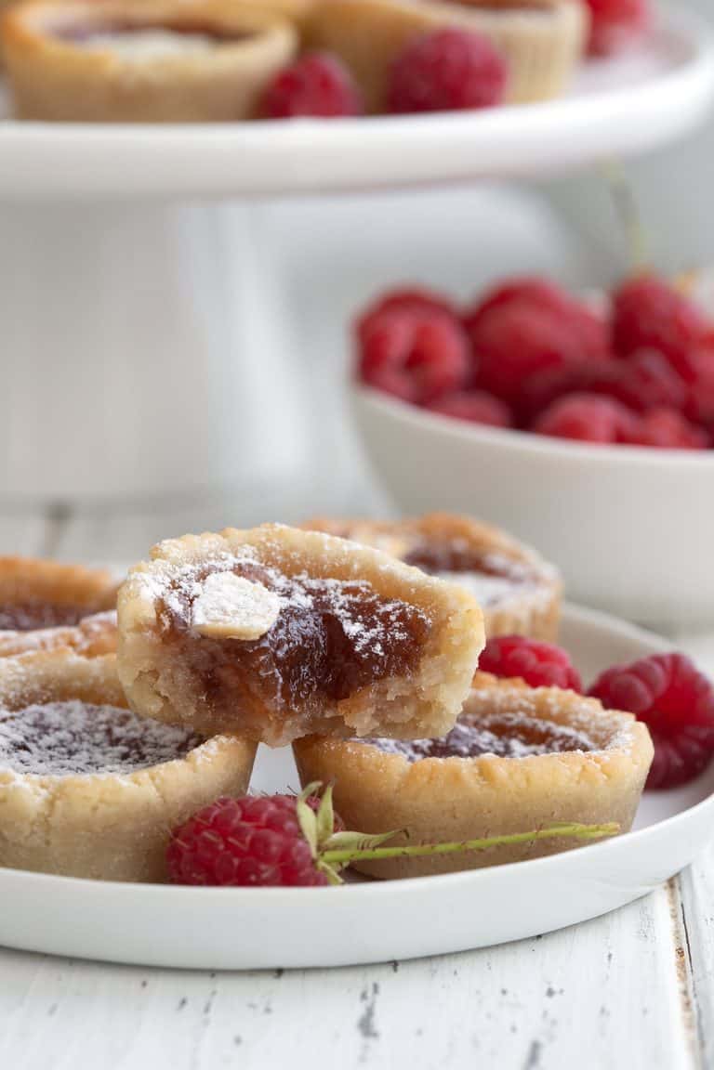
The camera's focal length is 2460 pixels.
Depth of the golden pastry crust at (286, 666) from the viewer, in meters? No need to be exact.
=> About 0.33 m
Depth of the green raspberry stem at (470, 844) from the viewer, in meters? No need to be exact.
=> About 0.33 m
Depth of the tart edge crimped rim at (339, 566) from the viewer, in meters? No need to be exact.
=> About 0.35 m
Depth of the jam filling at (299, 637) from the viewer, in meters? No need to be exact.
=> About 0.33 m
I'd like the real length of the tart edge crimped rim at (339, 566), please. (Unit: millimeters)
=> About 49 mm
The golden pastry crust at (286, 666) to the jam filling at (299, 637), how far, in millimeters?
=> About 4 mm
